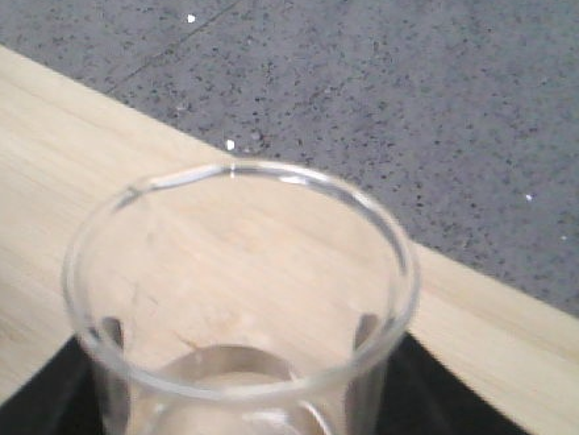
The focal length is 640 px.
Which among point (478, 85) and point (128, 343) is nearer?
point (128, 343)

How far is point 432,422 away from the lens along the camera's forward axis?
0.275 feet

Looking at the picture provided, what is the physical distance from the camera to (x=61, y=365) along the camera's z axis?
94 mm

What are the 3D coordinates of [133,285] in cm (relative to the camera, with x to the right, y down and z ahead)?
(-3.2, 1.4, 13.1)

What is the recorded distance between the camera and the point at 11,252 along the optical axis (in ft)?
0.628

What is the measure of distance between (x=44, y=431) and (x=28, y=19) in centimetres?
28.5

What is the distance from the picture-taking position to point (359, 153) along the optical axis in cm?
26.9

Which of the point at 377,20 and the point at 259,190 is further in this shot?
the point at 377,20

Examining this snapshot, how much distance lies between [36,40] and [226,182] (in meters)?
0.214

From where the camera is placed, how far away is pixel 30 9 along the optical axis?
0.320 meters

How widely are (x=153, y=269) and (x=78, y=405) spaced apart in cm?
4.9

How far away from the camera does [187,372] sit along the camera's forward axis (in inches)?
5.52

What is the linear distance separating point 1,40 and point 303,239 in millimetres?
227

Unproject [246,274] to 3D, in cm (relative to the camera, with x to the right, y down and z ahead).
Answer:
(-1.0, 1.3, 14.7)

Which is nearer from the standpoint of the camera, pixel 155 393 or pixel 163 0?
pixel 155 393

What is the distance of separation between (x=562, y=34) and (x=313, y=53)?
140 millimetres

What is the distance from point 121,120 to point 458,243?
0.435ft

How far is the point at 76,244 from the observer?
0.122m

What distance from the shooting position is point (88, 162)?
8.73 inches

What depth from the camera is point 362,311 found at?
0.147 metres

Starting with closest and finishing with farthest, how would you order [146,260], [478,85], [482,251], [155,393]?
[155,393] < [146,260] < [482,251] < [478,85]

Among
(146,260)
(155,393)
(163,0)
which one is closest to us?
(155,393)

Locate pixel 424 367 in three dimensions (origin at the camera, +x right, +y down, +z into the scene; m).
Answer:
(0.019, 0.021, 0.096)
